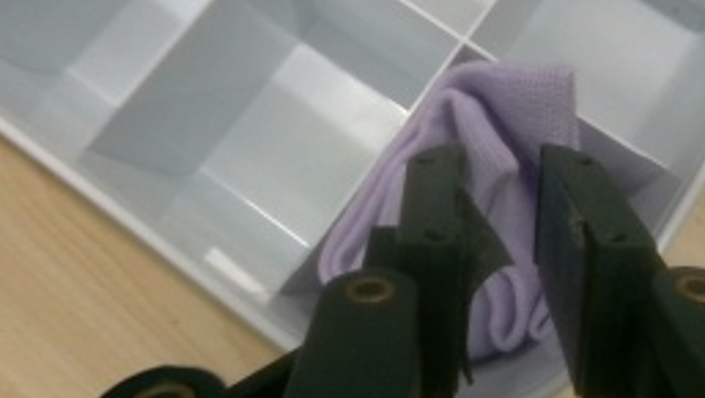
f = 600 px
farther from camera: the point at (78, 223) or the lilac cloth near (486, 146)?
The point at (78, 223).

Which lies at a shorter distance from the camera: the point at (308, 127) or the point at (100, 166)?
The point at (100, 166).

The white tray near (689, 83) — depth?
18.1 centimeters.

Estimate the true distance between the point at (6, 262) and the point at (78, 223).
2.6 centimeters.

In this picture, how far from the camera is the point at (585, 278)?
7.0 centimeters.

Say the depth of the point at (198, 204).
19.2 centimeters.

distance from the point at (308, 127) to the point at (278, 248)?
4.2 centimeters.

